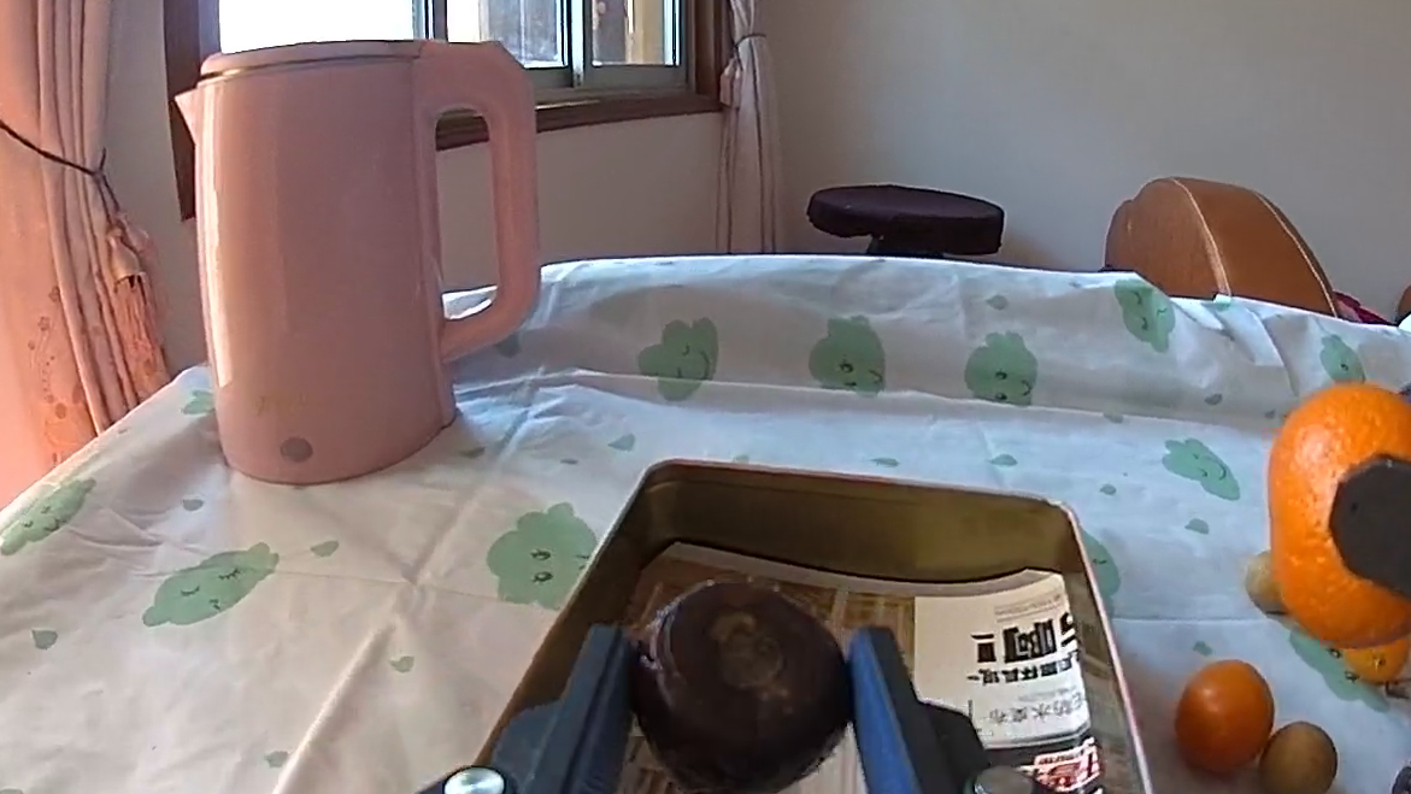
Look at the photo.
Suppose a haze effect is added that grows stronger toward the top of the picture; which of the small tan fruit at (1297, 763) or the pink kettle looks hazier?
Answer: the pink kettle
If the image were rotated 90 degrees counterclockwise, would the pink kettle be above or below the small tan fruit at (1297, 763)?
Answer: below
Which side of the frame, right or left, holds the pink kettle?
Answer: left
If the image is covered over from the bottom upward, is the small tan fruit at (1297, 763) hidden before the pink kettle?
Answer: yes
If you're looking at the dark brown fruit at (741, 697) in the image and want to look at the small tan fruit at (1297, 763) next, which way do you shift your gaze, left or right?
Answer: right
When painting this scene from back to front, would the small tan fruit at (1297, 763) be painted before the pink kettle?
Answer: no
